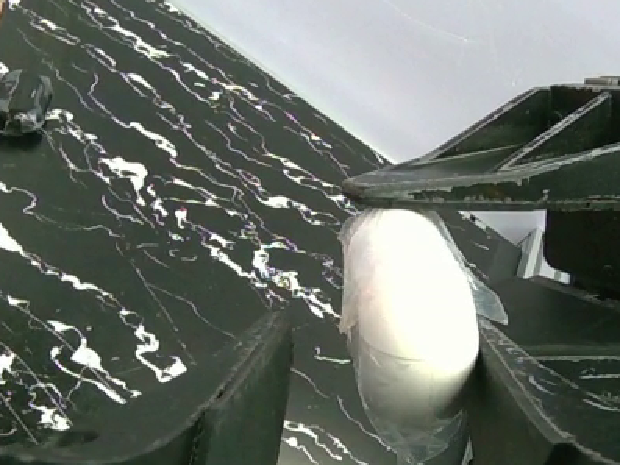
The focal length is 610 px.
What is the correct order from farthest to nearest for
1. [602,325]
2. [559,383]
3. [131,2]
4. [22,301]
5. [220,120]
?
[131,2]
[220,120]
[22,301]
[602,325]
[559,383]

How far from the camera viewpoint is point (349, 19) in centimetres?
74.3

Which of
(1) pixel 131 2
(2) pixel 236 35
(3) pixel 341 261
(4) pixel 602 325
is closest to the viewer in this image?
(4) pixel 602 325

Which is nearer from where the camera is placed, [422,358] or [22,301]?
[422,358]

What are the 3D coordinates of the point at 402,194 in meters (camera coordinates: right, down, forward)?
(0.022, -0.009, 0.144)

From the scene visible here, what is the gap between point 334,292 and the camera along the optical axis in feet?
1.85

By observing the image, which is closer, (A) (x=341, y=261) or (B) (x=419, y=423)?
(B) (x=419, y=423)

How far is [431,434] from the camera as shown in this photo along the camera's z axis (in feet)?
0.38

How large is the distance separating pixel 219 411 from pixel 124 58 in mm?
627

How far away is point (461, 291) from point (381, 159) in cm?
63.1

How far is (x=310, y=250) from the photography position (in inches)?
23.10

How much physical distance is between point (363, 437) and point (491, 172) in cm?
37.8

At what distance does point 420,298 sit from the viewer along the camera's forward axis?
11.4 centimetres

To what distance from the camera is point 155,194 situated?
0.55 meters

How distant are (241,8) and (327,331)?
1.537ft

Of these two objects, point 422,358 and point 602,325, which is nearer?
point 422,358

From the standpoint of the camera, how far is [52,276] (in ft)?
1.51

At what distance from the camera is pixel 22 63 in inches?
23.15

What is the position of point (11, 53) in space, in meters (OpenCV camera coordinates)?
(-0.270, -0.163, 0.591)

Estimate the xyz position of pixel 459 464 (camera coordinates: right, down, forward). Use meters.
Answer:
(0.128, 0.198, 0.502)

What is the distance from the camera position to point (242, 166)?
62.4 centimetres

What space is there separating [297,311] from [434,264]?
0.41 metres

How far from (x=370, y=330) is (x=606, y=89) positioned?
106 millimetres
